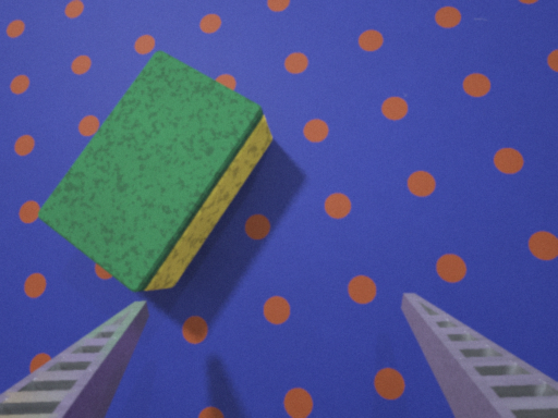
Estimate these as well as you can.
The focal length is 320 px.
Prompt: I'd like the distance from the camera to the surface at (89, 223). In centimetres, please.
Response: 12.9 cm

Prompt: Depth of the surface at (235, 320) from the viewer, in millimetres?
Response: 146 mm

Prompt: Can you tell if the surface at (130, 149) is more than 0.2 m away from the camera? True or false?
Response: false

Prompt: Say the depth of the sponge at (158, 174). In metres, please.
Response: 0.129 m

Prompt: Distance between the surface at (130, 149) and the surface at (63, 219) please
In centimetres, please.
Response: 3.9 cm

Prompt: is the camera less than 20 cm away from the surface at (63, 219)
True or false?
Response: true

